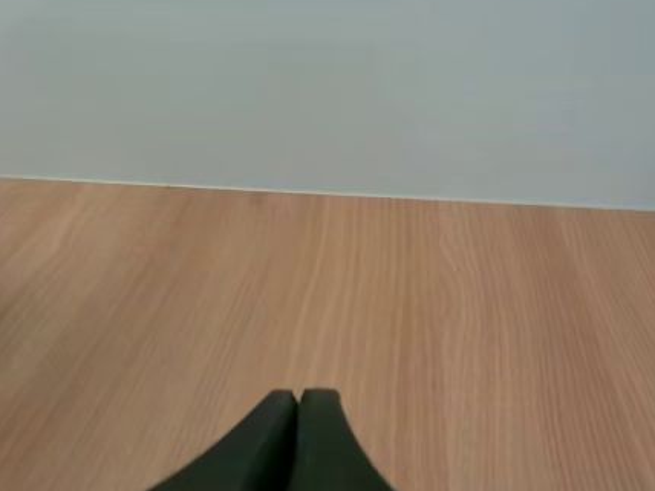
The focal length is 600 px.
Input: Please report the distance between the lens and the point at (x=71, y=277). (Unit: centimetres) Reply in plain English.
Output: Looking through the camera, the point at (x=71, y=277) is about 36.3 centimetres away.
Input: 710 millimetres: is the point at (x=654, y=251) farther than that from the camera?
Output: no
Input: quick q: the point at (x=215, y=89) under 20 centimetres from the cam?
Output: no
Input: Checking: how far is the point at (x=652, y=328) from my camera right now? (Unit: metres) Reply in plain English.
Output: The point at (x=652, y=328) has a depth from the camera of 0.313 metres.
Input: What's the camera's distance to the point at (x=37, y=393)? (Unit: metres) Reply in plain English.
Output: In this image, the depth of the point at (x=37, y=393) is roughly 0.289 metres.
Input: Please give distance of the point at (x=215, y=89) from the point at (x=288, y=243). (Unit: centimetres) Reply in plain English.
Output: The point at (x=215, y=89) and the point at (x=288, y=243) are 11.8 centimetres apart.
